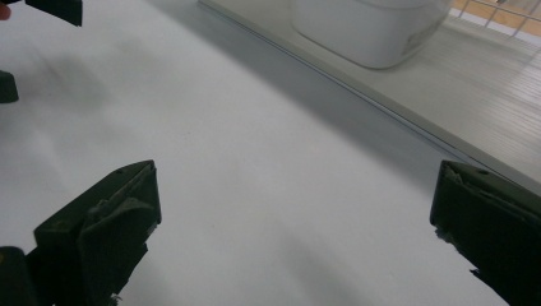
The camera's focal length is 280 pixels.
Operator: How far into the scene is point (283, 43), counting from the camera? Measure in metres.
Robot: 0.266 metres
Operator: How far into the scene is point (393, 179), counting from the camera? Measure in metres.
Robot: 0.189 metres
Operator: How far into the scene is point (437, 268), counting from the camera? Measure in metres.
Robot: 0.154 metres
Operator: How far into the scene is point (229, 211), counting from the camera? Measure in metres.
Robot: 0.179 metres
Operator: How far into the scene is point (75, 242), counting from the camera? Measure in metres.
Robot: 0.054 metres
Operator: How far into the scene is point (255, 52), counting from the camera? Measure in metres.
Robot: 0.280 metres
